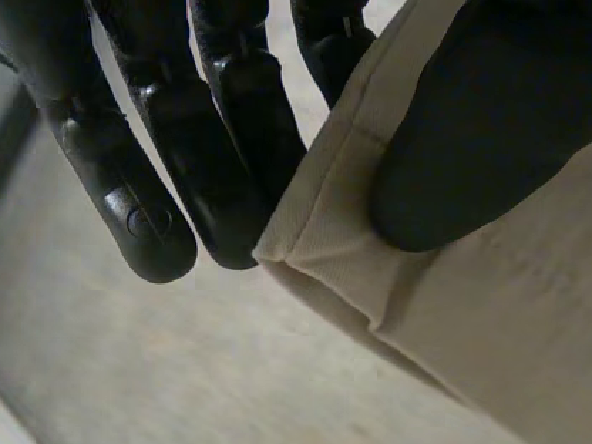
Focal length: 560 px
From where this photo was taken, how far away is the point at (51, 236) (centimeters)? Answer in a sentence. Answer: Measured from the camera, the point at (51, 236) is 111.4 centimeters away.
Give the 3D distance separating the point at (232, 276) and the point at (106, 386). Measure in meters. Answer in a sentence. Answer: The estimated distance from the point at (106, 386) to the point at (232, 276) is 0.284 meters.
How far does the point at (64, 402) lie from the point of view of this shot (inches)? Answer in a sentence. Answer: Along the camera's viewing axis, the point at (64, 402) is 35.6 inches out.
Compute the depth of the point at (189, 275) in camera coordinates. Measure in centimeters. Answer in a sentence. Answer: Along the camera's viewing axis, the point at (189, 275) is 84.5 centimeters out.
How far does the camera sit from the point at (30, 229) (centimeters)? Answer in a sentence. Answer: The point at (30, 229) sits 117.6 centimeters from the camera.
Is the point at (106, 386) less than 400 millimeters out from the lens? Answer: No
